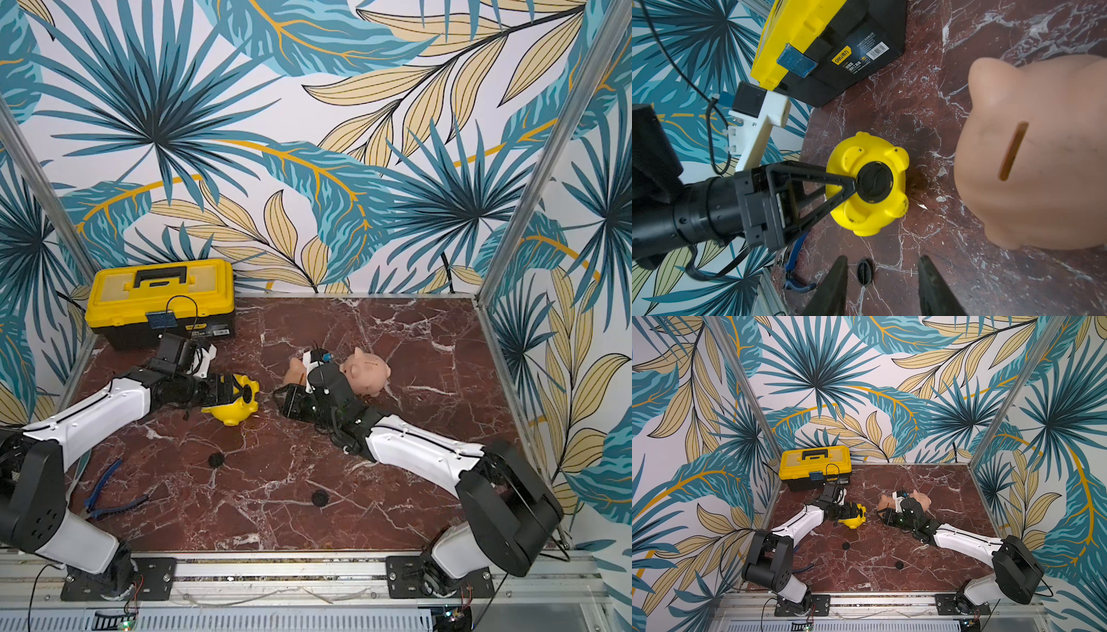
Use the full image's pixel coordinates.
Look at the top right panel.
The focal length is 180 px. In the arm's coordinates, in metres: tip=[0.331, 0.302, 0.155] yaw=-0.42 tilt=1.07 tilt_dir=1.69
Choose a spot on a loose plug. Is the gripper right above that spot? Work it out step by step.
Loose plug: pixel (865, 271)
Going straight down, the gripper lands at: (975, 254)
Error right in the image ≈ -0.170 m
Error up in the image ≈ -0.031 m
Image right, in the arm's axes = (cos(yaw), sin(yaw)) = (cos(-0.42), sin(-0.42)) = (0.913, -0.408)
Image up, in the arm's axes = (-sin(yaw), cos(yaw)) = (0.408, 0.913)
Move = error right × image right + error up × image up = -0.170 × (0.913, -0.408) + (-0.031) × (0.408, 0.913) = (-0.168, 0.041) m
New position = tip + move = (0.331, 0.302) + (-0.168, 0.041) = (0.163, 0.343) m
Length of the move = √((-0.168)² + 0.041²) = 0.173 m
Lined up (within 0.02 m)? 0.173 ≥ 0.02, so no
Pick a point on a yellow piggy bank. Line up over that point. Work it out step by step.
Yellow piggy bank: pixel (872, 216)
Going straight down, the gripper lands at: (975, 254)
Error right in the image ≈ -0.076 m
Error up in the image ≈ 0.034 m
Image right, in the arm's axes = (cos(yaw), sin(yaw)) = (cos(-0.42), sin(-0.42)) = (0.913, -0.408)
Image up, in the arm's axes = (-sin(yaw), cos(yaw)) = (0.408, 0.913)
Move = error right × image right + error up × image up = -0.076 × (0.913, -0.408) + 0.034 × (0.408, 0.913) = (-0.056, 0.062) m
New position = tip + move = (0.331, 0.302) + (-0.056, 0.062) = (0.275, 0.364) m
Length of the move = √((-0.056)² + 0.062²) = 0.084 m
Lined up to begin with (within 0.02 m)? 0.084 ≥ 0.02, so no
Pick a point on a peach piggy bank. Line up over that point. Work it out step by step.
Peach piggy bank: pixel (1062, 154)
Going straight down, the gripper lands at: (975, 254)
Error right in the image ≈ 0.081 m
Error up in the image ≈ 0.047 m
Image right, in the arm's axes = (cos(yaw), sin(yaw)) = (cos(-0.42), sin(-0.42)) = (0.913, -0.408)
Image up, in the arm's axes = (-sin(yaw), cos(yaw)) = (0.408, 0.913)
Move = error right × image right + error up × image up = 0.081 × (0.913, -0.408) + 0.047 × (0.408, 0.913) = (0.093, 0.010) m
New position = tip + move = (0.331, 0.302) + (0.093, 0.010) = (0.424, 0.312) m
Length of the move = √(0.093² + 0.010²) = 0.094 m
Lined up to begin with (within 0.02 m)? 0.094 ≥ 0.02, so no
